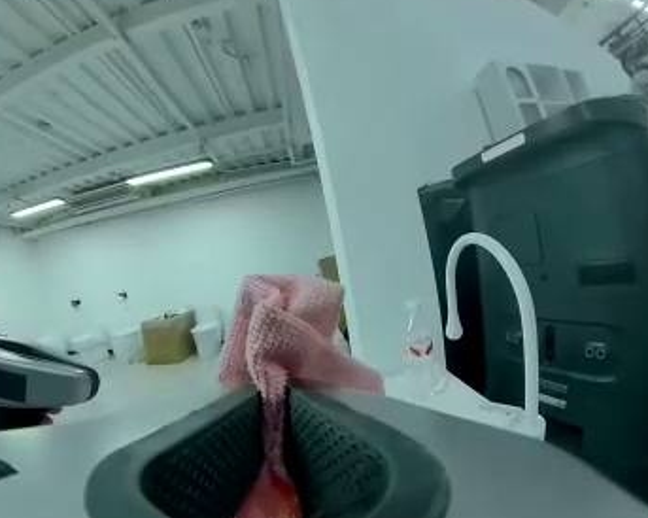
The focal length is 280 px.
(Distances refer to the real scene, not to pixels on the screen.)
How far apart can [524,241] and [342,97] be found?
0.641 m

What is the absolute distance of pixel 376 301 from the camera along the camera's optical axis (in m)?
0.788

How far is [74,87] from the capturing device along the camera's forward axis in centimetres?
165.5

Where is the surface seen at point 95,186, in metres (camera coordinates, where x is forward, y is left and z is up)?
(3.343, 3.387, 1.069)

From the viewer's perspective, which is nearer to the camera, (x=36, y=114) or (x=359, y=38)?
(x=359, y=38)

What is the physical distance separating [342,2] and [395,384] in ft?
4.084

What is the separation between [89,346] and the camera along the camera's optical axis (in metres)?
3.683

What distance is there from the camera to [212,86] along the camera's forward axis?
91.73 inches

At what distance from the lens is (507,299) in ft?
2.400

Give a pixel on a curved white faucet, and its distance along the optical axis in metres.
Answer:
[528, 331], 0.299 metres

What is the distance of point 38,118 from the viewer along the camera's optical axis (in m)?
1.762

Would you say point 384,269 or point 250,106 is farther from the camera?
point 250,106

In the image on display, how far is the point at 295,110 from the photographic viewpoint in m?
2.779

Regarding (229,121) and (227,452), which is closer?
(227,452)

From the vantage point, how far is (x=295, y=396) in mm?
95

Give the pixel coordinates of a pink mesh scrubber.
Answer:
(284, 328)

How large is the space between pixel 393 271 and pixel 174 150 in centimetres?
324.3

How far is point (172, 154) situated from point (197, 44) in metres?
1.637

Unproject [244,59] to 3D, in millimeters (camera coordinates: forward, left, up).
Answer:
(2093, 649, 1752)
